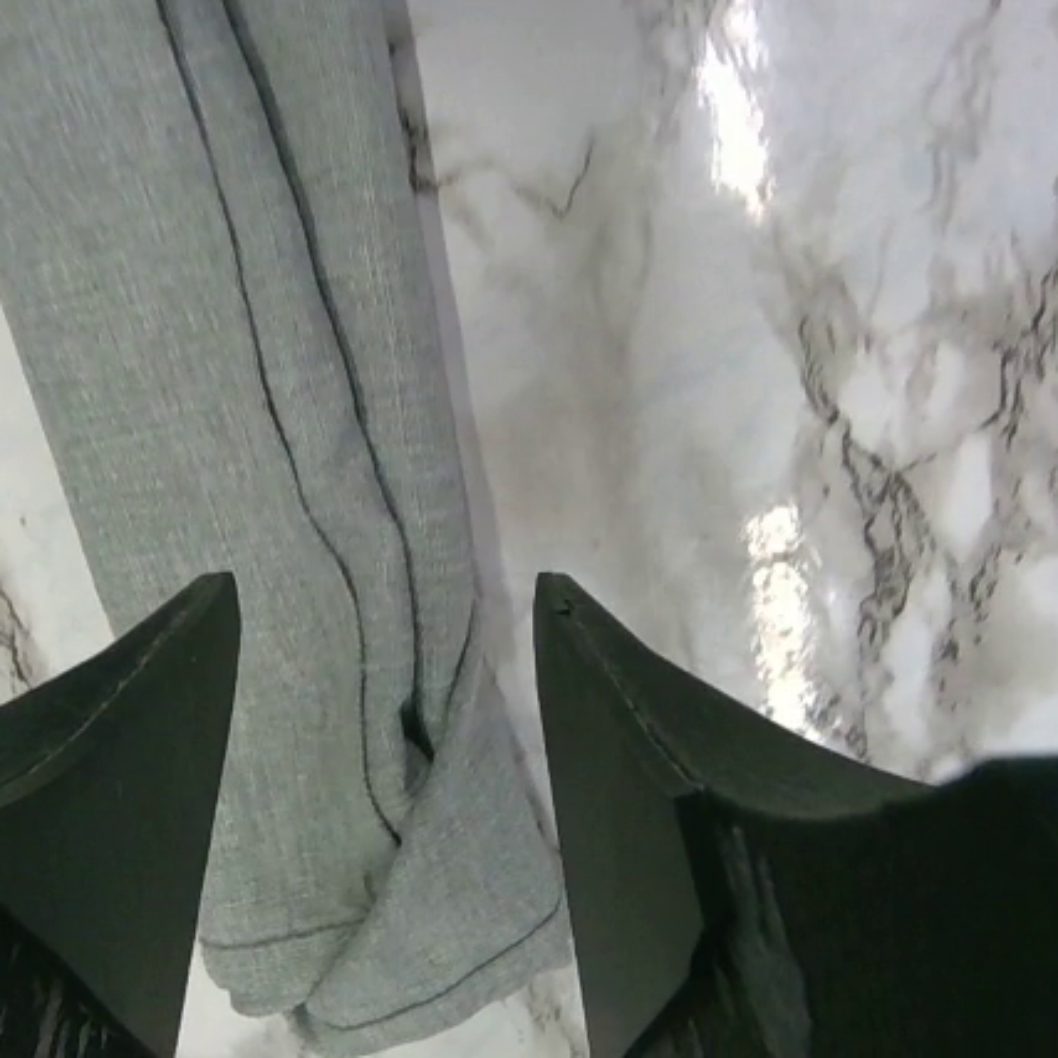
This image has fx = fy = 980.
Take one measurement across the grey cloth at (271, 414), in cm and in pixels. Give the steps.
Real span ≈ 8.6 cm
Opposite edges: (63, 479), (442, 362)
Span in pixels = √((442 - 63)² + (479 - 362)²) = 397 px
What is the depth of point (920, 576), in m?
0.19
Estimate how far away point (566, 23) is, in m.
0.19
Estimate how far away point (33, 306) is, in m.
0.20
